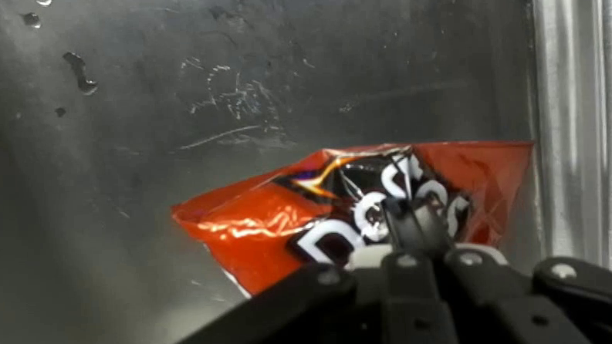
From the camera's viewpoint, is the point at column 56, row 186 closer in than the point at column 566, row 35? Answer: No
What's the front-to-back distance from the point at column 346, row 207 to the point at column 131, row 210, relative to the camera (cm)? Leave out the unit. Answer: 29.0
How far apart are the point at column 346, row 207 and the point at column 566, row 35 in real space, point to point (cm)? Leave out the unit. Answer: 13.1
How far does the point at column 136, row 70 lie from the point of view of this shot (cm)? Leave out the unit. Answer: 40.1
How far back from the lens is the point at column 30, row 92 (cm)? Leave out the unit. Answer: 41.9
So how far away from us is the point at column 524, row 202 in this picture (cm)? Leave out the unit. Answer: 26.8
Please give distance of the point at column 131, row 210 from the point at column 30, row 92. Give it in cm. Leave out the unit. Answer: 11.5
